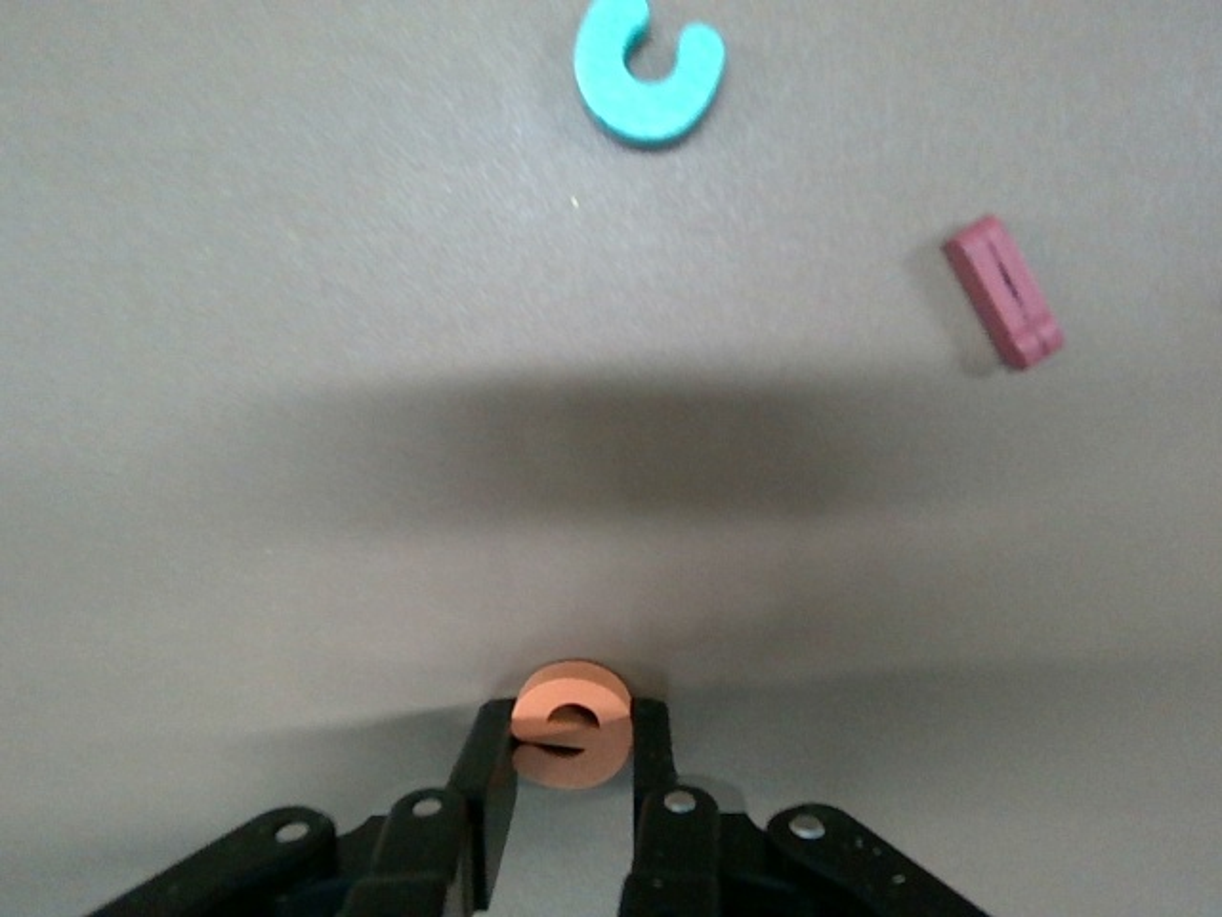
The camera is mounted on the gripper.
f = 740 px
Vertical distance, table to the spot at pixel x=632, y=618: 0 millimeters.
